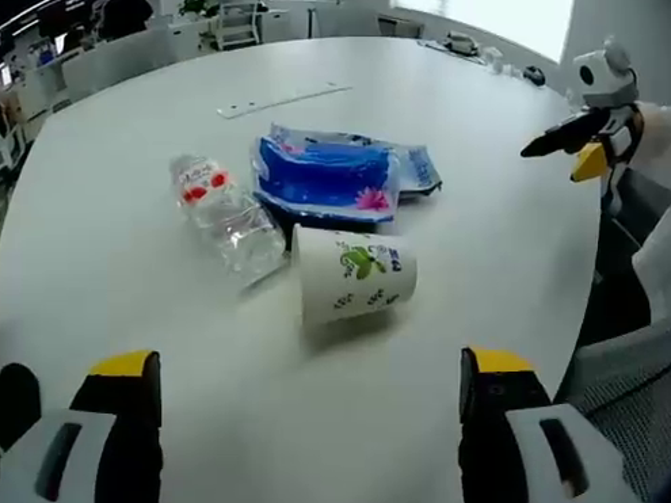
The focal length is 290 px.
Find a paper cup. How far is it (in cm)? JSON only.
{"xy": [354, 274], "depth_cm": 17.7}
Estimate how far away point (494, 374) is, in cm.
7.7
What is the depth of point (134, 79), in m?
0.714
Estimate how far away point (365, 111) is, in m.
0.479
